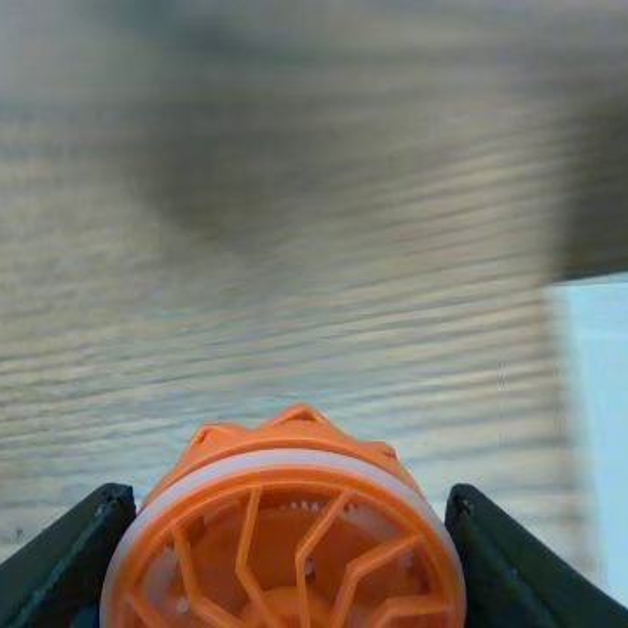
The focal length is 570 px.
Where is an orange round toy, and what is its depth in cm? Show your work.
Position in the image: (286, 534)
Edge pixels: (136, 517), (436, 517)
Size in the image = 436 - 136 = 300 px
Physical size ~ 4.1 cm
Distance = focal length * physical size / size in the image = 570 * 4.1 / 300 = 7.8 cm
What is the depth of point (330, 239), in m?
0.218
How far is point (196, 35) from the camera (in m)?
0.214
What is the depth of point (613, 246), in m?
0.224
